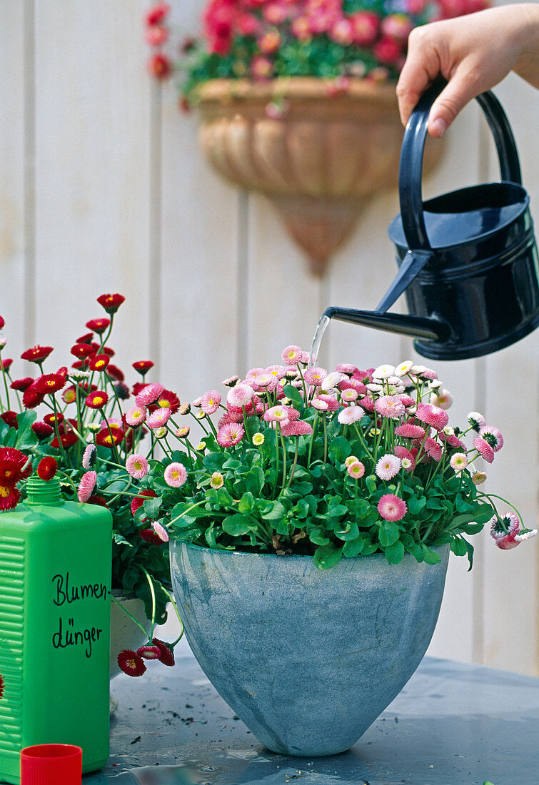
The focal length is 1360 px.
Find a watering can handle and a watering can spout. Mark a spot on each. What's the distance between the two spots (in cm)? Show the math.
Watering can handle: at (417, 151), depth ≈ 123.8 cm
Watering can spout: at (395, 322), depth ≈ 122.2 cm
Difference across the image ≈ 15.8 cm
Depth difference = 123.8 - 122.2 = 1.6 cm
Total distance = sqrt(difference across the image^2 + depth difference^2) = sqrt(15.8^2 + 1.6^2) = 15.9 cm
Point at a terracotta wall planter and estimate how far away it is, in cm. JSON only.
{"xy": [306, 150], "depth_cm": 203.7}
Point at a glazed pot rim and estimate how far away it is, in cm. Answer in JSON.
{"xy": [298, 556], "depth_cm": 102.5}
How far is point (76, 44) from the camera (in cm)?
221.3
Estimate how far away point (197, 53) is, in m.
2.132
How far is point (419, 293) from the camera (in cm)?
132.8
